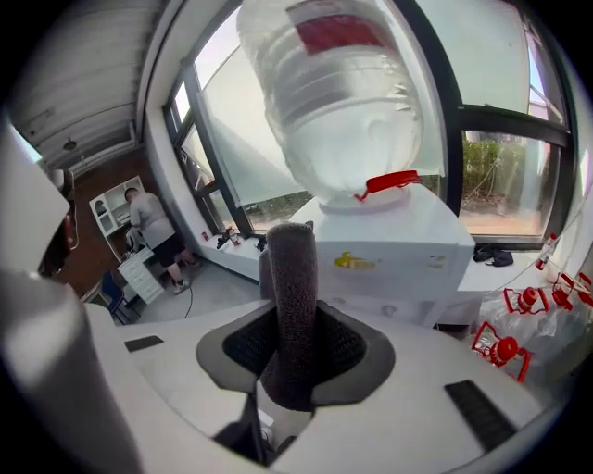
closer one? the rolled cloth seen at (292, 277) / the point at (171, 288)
rolled cloth seen at (292, 277)
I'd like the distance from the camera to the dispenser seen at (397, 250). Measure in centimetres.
14.2
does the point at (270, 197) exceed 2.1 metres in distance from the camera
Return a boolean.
false
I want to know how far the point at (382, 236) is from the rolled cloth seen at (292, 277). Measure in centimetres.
12.6
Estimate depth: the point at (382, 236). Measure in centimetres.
15.2
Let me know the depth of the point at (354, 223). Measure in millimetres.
195
